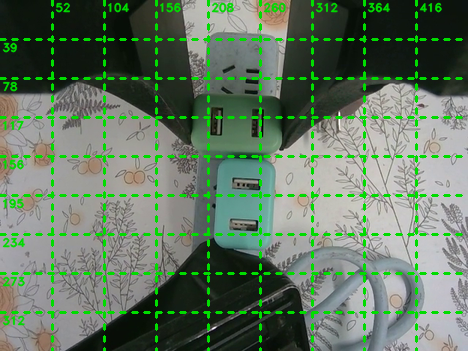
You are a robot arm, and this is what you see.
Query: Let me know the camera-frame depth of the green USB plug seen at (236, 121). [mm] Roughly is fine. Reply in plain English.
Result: From where the picture was taken, the green USB plug seen at (236, 121) is about 124 millimeters away.
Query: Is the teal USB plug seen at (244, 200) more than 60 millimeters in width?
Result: no
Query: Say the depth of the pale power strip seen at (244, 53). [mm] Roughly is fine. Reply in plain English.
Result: Measured from the camera, the pale power strip seen at (244, 53) is 170 millimeters away.
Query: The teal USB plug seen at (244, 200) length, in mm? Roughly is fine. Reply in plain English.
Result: End to end, the teal USB plug seen at (244, 200) spans about 38 millimeters.
